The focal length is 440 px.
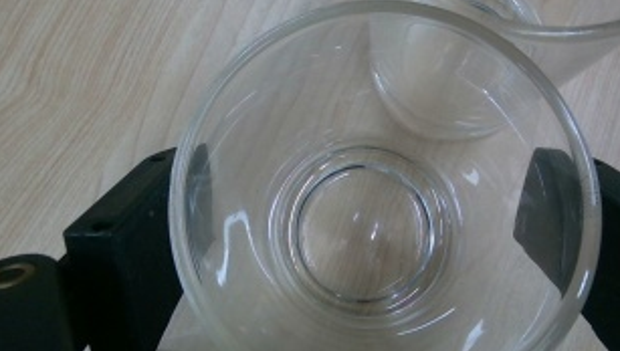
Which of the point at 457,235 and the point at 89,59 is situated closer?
the point at 457,235

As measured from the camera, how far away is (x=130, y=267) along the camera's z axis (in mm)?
70

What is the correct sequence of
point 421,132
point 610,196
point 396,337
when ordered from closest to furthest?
point 610,196
point 396,337
point 421,132

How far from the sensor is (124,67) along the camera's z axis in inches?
6.99

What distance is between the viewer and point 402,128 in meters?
0.16

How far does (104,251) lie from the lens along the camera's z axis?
0.219ft

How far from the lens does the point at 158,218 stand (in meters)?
0.08

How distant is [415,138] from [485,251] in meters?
0.05

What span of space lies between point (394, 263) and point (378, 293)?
1.2cm

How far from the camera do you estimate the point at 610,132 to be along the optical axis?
15.6cm

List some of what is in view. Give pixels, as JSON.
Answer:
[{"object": "held glass", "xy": [384, 208]}]

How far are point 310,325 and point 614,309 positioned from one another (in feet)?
0.29

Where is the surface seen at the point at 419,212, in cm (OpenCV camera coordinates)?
(3.9, 1.3, 15.5)

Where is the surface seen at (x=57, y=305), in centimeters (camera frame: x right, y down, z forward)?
(-3.3, 1.7, 5.9)

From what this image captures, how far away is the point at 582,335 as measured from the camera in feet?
0.47

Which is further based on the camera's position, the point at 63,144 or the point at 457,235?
the point at 63,144

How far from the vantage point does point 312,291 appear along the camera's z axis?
5.75 inches

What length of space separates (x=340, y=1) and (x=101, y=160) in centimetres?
11.3
